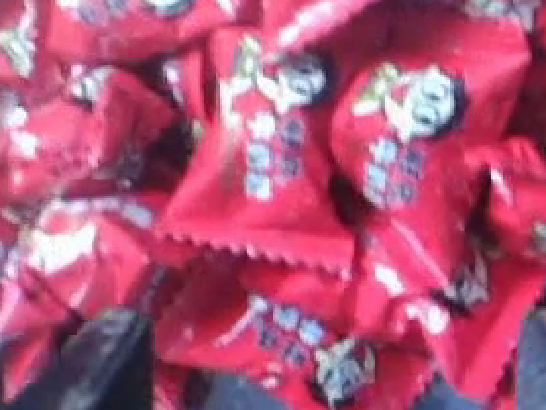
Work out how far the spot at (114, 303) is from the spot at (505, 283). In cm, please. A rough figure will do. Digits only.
6
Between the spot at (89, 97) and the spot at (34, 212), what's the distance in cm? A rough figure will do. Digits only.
2
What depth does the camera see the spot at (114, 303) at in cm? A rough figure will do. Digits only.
15
